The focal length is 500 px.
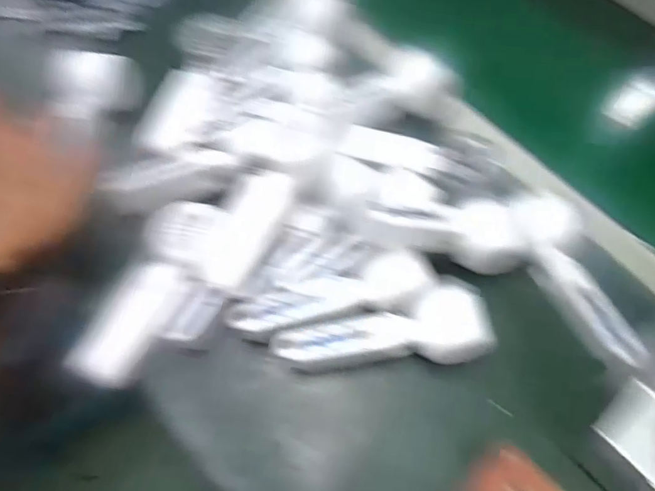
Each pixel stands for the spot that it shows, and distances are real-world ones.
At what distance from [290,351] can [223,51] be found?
13.15 inches

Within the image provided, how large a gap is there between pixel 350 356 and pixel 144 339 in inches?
6.73

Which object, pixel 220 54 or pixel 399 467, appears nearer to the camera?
pixel 399 467

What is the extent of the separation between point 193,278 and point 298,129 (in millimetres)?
173

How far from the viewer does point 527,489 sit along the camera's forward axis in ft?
1.159

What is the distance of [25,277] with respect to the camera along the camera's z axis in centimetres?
40.5

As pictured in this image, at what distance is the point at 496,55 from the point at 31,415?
1050mm

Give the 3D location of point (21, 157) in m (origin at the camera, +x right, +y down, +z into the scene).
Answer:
(-0.266, -0.076, 0.455)

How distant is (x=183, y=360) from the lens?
1.386ft

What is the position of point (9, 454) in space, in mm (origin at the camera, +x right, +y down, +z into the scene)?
(-551, 365, 911)

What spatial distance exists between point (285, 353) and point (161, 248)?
0.138m

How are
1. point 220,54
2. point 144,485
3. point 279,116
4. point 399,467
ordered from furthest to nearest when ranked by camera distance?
point 144,485, point 220,54, point 279,116, point 399,467

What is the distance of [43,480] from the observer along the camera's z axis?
964 millimetres

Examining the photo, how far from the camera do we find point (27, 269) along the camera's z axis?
1.328 ft

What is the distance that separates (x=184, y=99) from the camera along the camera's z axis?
0.518 meters

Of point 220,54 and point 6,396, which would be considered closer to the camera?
point 220,54

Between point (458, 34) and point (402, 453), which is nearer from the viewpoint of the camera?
point (402, 453)

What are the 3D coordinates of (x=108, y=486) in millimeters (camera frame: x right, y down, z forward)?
(-446, 493, 1055)

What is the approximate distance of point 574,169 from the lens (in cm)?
87.2

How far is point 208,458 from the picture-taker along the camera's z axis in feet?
1.341

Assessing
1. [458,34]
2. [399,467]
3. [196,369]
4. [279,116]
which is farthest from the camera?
[458,34]

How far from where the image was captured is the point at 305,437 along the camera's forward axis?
41.3cm

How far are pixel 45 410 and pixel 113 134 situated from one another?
0.671m
